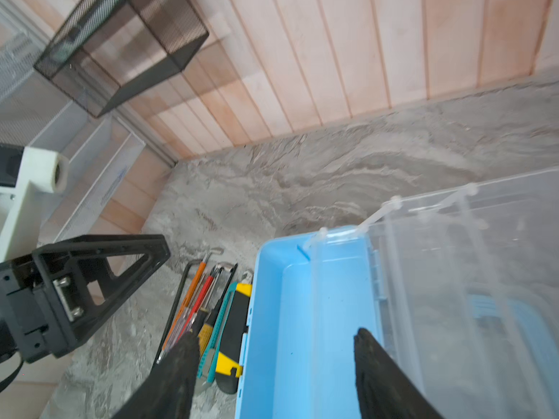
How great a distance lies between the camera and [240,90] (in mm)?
567

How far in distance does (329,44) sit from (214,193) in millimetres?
395

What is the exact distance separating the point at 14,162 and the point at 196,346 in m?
0.203

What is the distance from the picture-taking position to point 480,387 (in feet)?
0.779

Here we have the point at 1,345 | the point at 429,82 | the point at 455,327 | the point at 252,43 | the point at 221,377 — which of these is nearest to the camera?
the point at 1,345

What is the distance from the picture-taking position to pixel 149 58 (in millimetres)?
554

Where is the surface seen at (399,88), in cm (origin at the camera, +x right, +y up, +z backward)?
(22.7, 21.6, -46.5)

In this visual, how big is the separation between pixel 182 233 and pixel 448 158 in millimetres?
561

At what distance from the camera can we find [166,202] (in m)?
0.716

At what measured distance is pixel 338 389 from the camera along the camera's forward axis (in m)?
0.285

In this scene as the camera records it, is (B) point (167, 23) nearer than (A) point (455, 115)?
No

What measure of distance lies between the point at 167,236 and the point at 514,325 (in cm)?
64.5

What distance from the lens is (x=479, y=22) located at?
0.362 metres

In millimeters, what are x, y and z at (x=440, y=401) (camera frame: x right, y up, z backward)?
(158, -176, -245)

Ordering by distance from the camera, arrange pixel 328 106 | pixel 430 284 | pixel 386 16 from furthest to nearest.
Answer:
pixel 328 106 → pixel 386 16 → pixel 430 284

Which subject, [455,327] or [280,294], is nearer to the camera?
[455,327]

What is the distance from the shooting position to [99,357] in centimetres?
51.3

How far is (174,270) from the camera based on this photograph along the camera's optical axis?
539mm

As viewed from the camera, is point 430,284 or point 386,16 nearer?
point 430,284

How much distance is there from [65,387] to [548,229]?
867 millimetres

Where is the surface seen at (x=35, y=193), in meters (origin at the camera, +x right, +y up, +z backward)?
(-0.193, 0.012, -0.184)

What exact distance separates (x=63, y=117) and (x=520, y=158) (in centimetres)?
83.0

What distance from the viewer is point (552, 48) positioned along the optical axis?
36.4cm
